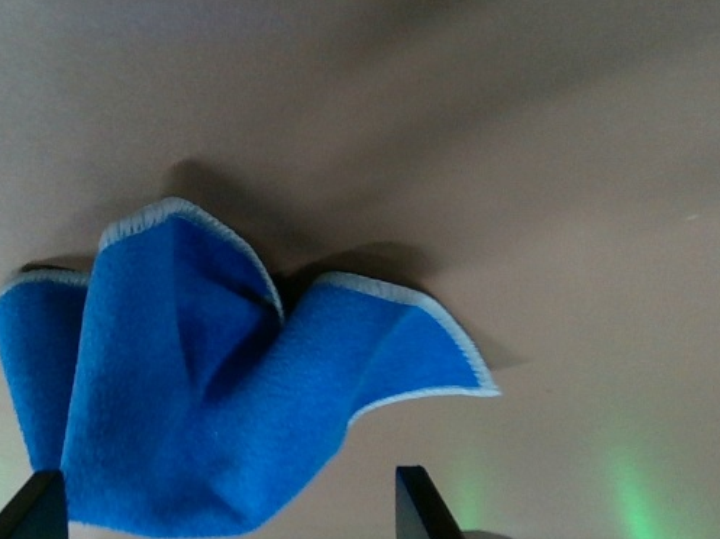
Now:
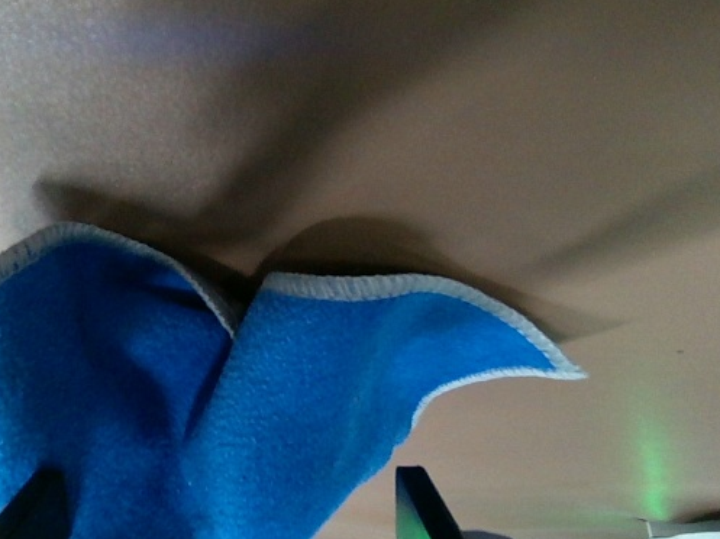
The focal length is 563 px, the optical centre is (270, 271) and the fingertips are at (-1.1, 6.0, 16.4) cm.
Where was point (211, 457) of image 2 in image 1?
[257, 406]
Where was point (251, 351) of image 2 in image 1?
[311, 324]
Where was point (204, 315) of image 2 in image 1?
[248, 301]
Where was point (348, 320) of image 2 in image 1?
[384, 314]
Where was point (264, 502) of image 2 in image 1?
[290, 446]
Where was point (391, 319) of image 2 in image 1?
[398, 324]
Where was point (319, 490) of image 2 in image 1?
[320, 449]
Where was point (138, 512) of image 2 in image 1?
[170, 452]
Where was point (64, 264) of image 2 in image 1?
[171, 232]
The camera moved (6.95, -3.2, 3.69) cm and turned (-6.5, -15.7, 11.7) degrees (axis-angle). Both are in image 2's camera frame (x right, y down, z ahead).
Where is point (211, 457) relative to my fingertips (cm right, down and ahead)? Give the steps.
Match in image 1: (257, 406)
Lens distortion: small
Without the rotation = (257, 406) rotated by (6.5, 15.7, -11.7) degrees = (434, 328)
Parallax in x = 434 - 211 = 223 px
Pixels from centre = 434 - 270 = 164 px
Depth = (focal length × move right - pixels from centre × move ahead) / parallax = (563 × 6.95 - 164 × 3.69) / 223 = (3912.85 - 605.16) / 223 = 3307.69 / 223 = 14.8 cm
Right of the camera = (x - centre x) × depth / focal length = (211 - 270) × 14.8 / 563 = -1.6 cm
Down from the camera = (y - centre y) × depth / focal length = (457 - 271) × 14.8 / 563 = 4.9 cm
From the fingertips = (right, down, depth) - fingertips = (-1.6, 4.9, 14.8) - (-1.1, 6.0, 16.4) = (-0.5, -1.1, -1.6) cm
Between the fingers? maybe
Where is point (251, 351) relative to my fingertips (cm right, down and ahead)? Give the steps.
Match in image 1: (311, 324)
Lens distortion: small
Without the rotation = (311, 324) rotated by (6.5, 15.7, -11.7) degrees = (476, 235)
Parallax in x = 476 - 251 = 225 px
Pixels from centre = 476 - 270 = 206 px
Depth = (focal length × move right - pixels from centre × move ahead) / parallax = (563 × 6.95 - 206 × 3.69) / 225 = (3912.85 - 760.14) / 225 = 3152.71 / 225 = 14.0 cm
Right of the camera = (x - centre x) × depth / focal length = (251 - 270) × 14.0 / 563 = -0.5 cm
Down from the camera = (y - centre y) × depth / focal length = (351 - 271) × 14.0 / 563 = 2.0 cm
From the fingertips = (right, down, depth) - fingertips = (-0.5, 2.0, 14.0) - (-1.1, 6.0, 16.4) = (0.6, -4.0, -2.4) cm
Between the fingers? no
